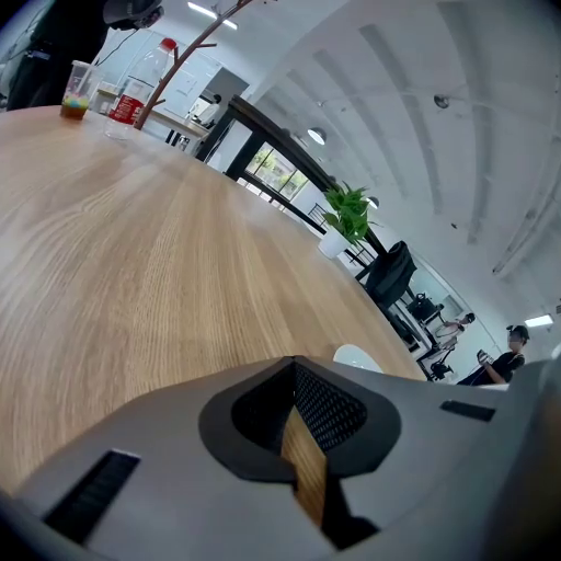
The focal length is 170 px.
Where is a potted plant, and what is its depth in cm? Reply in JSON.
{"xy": [348, 217], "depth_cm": 51.6}
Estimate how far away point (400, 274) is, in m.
1.194
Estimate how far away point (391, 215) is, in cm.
470.0
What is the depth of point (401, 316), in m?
1.484
